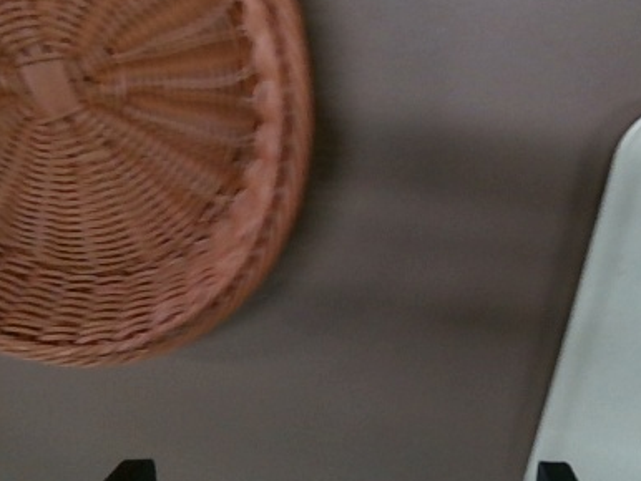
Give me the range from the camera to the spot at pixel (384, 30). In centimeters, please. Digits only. 33.1
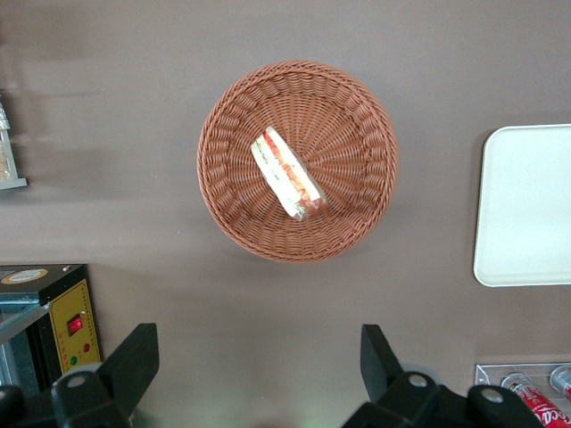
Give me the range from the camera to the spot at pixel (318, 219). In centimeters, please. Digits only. 56.9
